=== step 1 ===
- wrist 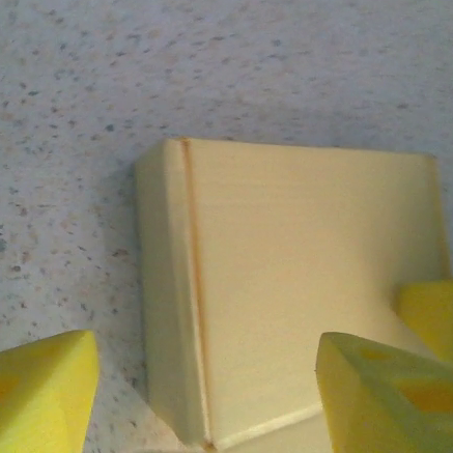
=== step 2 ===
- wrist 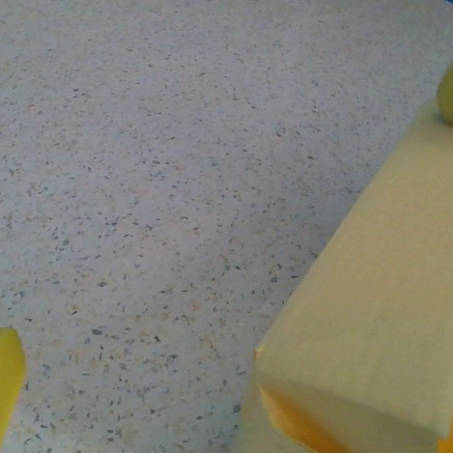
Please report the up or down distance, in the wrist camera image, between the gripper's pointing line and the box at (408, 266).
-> up by 0.018 meters
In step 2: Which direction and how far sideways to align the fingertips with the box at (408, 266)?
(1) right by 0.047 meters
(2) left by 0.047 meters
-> (1)
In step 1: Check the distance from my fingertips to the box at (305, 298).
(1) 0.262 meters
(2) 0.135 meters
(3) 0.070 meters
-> (3)
